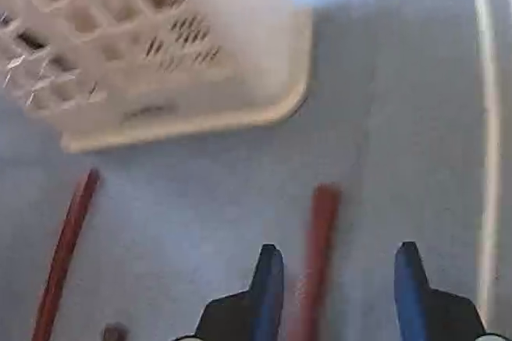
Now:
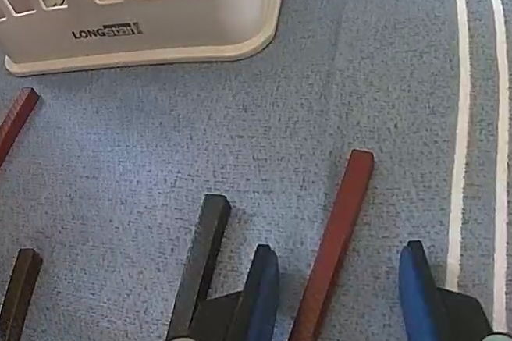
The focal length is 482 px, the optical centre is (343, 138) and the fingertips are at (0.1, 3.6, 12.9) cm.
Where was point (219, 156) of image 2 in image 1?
[271, 226]
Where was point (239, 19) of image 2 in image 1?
[267, 88]
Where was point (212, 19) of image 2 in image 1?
[241, 92]
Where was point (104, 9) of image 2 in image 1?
[138, 96]
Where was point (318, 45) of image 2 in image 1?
[350, 99]
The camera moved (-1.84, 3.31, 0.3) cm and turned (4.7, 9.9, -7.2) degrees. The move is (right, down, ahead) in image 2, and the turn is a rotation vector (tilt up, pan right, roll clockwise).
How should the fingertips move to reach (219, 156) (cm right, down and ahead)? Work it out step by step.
In image 1: (271, 226)
Lens distortion: small
Corrected for the turn = (271, 226) rotated by (-4.7, -9.9, 7.2) degrees = (167, 257)
Disparity in y = 257 - 156 = 101 px
Pixels from centre = 257 - 138 = 119 px
Depth = (focal length · move down - pixels from centre · move ahead) / disparity = (482 · 3.31 - 119 · 0.3) / 101 = (1595.42 - 35.7) / 101 = 1559.72 / 101 = 15.4 cm
Right of the camera = (x - centre x) · depth / focal length = (219 - 343) · 15.4 / 482 = -4.0 cm
Down from the camera = (y - centre y) · depth / focal length = (156 - 138) · 15.4 / 482 = 0.6 cm
Offset = (right, down, depth) - fingertips = (-4.0, 0.6, 15.4) - (0.1, 3.6, 12.9) = (-4.1, -3.0, 2.5) cm
Is that point where the fingertips would close? no
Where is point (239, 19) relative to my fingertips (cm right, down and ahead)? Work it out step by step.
In image 1: (267, 88)
Lens distortion: small
Corrected for the turn = (267, 88) rotated by (-4.7, -9.9, 7.2) degrees = (184, 112)
Disparity in y = 112 - 19 = 93 px
Pixels from centre = 112 - 138 = -26 px
Depth = (focal length · move down - pixels from centre · move ahead) / disparity = (482 · 3.31 - (-26) · 0.3) / 93 = (1595.42 - (-7.8)) / 93 = 1603.22 / 93 = 17.2 cm
Right of the camera ≈ -3.9 cm
Down from the camera ≈ -4.5 cm
Offset = (right, down, depth) - fingertips = (-3.9, -4.5, 17.2) - (0.1, 3.6, 12.9) = (-4.0, -8.1, 4.3) cm
Is that point where the fingertips would close? no
